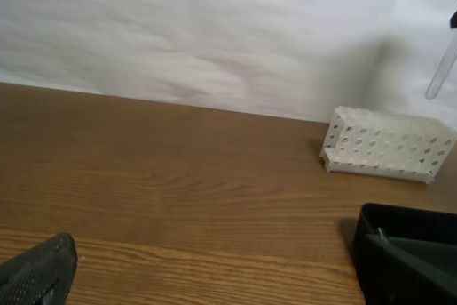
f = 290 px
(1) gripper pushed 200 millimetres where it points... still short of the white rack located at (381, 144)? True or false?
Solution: True.
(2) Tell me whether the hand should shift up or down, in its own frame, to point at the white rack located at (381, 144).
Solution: Move the gripper down.
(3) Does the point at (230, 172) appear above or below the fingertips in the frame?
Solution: In the frame, the point at (230, 172) is above the fingertips.
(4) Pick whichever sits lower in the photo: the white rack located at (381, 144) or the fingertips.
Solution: The fingertips are lower in the photo.
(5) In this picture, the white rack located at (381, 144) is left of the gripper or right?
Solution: Looks like right.
